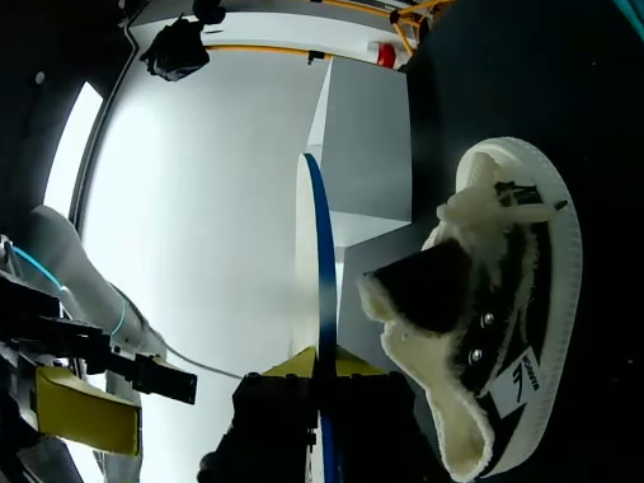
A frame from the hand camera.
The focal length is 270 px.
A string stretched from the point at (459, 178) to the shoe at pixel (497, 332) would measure 13.8 centimetres.
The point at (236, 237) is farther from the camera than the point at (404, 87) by 119.8 centimetres.
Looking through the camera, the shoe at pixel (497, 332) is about 10.8 centimetres away.
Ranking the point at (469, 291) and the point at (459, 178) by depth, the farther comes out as the point at (459, 178).
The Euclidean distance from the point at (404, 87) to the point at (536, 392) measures 48.1 centimetres.
